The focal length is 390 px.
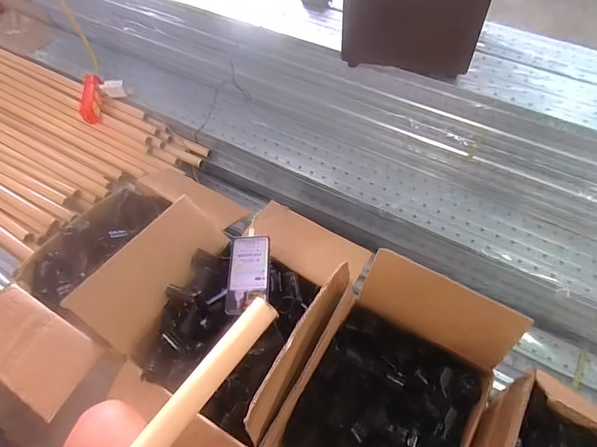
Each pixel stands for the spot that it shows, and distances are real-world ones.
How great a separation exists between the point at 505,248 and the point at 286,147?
599 millimetres

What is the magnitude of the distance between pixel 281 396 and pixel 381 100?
718mm

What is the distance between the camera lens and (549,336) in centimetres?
94.3

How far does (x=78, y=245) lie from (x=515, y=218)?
1000 millimetres

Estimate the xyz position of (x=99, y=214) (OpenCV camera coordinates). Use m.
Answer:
(-0.455, -0.021, 0.883)

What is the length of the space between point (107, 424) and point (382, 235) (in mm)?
749

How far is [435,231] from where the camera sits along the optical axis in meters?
0.930

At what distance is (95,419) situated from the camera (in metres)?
0.470

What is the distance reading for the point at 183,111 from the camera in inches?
45.31

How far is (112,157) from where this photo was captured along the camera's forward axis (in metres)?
1.124

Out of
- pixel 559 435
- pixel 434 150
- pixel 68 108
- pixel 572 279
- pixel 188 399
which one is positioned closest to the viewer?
pixel 188 399

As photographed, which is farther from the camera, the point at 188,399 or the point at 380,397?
the point at 380,397

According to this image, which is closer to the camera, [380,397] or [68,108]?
[380,397]

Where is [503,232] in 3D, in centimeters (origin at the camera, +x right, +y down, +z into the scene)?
(48.1, 2.1, 90.8)

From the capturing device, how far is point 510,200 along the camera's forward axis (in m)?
0.913

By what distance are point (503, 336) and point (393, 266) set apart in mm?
205

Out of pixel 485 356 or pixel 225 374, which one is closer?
pixel 225 374

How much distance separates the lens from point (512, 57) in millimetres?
907

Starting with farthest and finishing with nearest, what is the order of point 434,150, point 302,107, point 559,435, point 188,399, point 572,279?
point 302,107 → point 434,150 → point 572,279 → point 559,435 → point 188,399

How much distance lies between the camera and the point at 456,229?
92.2cm

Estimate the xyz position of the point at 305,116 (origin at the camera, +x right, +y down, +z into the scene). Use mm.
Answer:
(21, -308, 1117)

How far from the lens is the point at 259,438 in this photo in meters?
0.559

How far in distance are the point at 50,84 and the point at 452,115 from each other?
132.0 centimetres
